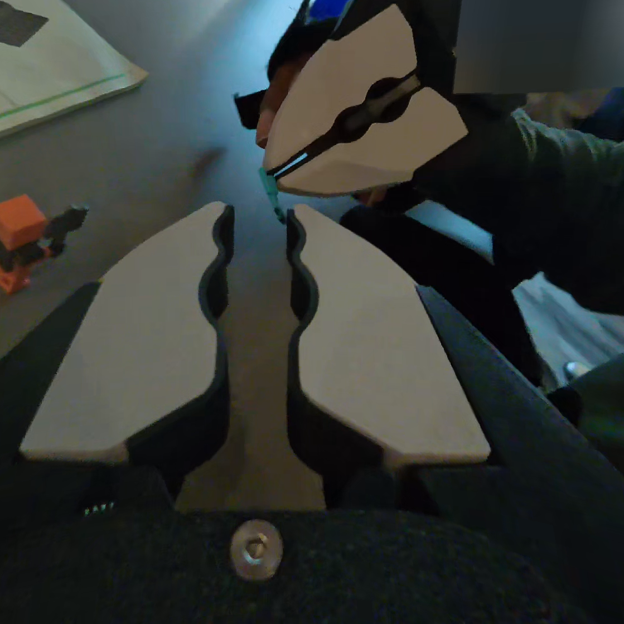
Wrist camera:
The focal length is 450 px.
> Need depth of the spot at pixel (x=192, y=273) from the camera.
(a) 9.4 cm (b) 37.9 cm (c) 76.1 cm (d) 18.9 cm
(a) 9.4 cm
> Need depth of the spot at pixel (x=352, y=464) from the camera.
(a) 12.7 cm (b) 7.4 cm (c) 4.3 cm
(b) 7.4 cm
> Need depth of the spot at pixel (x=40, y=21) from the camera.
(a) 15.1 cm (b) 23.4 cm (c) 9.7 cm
(b) 23.4 cm
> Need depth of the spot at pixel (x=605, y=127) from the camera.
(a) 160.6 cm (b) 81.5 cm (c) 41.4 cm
(b) 81.5 cm
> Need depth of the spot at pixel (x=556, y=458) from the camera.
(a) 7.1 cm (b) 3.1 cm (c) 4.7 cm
(a) 7.1 cm
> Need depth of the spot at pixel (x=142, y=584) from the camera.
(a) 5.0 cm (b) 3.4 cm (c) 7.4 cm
(a) 5.0 cm
